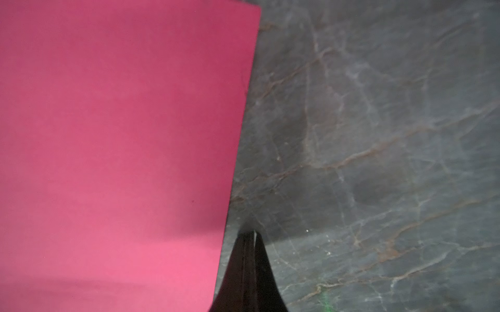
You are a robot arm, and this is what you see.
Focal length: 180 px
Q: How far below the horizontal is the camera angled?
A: 61°
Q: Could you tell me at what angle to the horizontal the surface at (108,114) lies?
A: 2°
